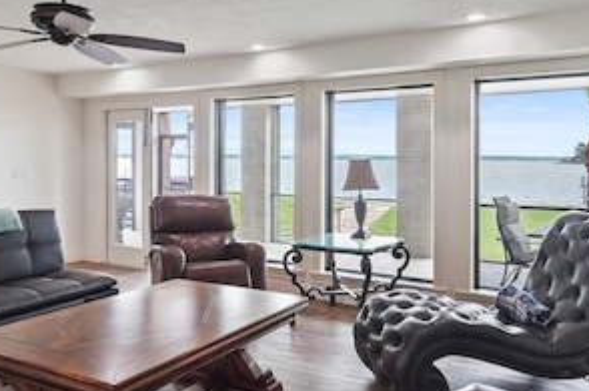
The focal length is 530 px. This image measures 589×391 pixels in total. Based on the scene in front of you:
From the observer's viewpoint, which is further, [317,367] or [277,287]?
[277,287]

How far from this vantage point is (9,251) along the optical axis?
4090 mm

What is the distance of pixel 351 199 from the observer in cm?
560

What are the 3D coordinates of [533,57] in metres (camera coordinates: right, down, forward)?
(1.94, -1.12, 4.09)

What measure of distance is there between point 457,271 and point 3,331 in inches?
140

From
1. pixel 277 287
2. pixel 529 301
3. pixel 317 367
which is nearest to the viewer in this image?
pixel 529 301

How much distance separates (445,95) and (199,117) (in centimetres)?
298

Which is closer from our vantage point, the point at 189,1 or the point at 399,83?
the point at 189,1

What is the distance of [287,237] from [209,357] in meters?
3.69

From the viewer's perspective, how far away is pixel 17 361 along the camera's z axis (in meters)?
2.28

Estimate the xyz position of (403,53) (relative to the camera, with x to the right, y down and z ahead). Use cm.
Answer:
(99, -128, 461)

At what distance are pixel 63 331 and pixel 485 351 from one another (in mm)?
2102

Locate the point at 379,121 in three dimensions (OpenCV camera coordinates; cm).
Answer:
(89, -77, 533)

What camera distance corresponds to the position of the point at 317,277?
5677mm

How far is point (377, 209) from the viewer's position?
539cm

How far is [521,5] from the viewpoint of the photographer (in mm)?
3657

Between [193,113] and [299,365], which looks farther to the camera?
[193,113]

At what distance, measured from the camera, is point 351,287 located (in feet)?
17.8

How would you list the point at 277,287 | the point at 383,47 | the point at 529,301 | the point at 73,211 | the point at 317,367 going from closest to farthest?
the point at 529,301
the point at 317,367
the point at 383,47
the point at 277,287
the point at 73,211

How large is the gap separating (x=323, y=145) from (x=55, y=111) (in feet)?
12.3

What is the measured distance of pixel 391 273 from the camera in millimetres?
5443

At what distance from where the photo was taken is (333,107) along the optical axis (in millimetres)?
5552

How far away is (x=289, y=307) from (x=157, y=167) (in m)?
4.36
